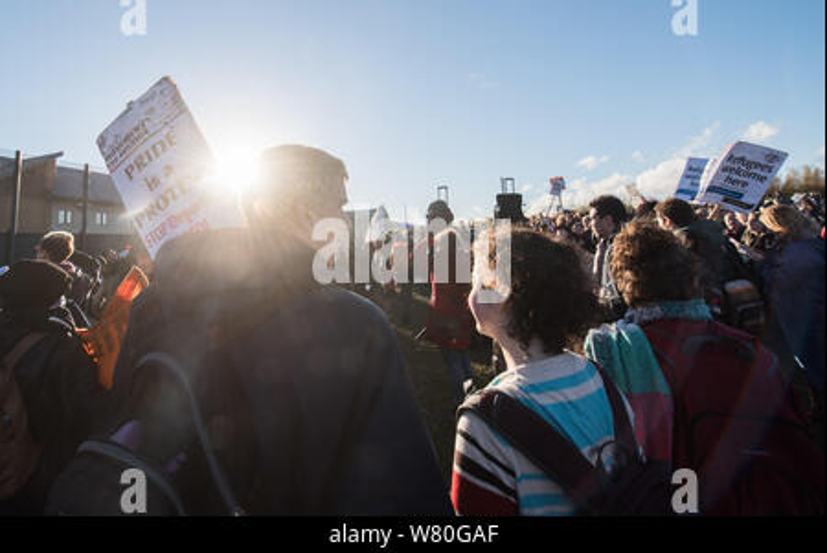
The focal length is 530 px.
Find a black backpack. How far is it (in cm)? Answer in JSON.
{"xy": [574, 467], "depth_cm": 100.8}
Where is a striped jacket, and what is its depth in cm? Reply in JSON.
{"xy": [511, 469], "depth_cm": 104.1}
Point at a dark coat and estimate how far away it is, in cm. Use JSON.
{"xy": [289, 390], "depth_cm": 85.5}
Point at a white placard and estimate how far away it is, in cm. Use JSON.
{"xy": [164, 169], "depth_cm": 149.8}
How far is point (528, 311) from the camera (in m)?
1.230
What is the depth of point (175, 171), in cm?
149.6
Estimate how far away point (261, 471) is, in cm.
83.6
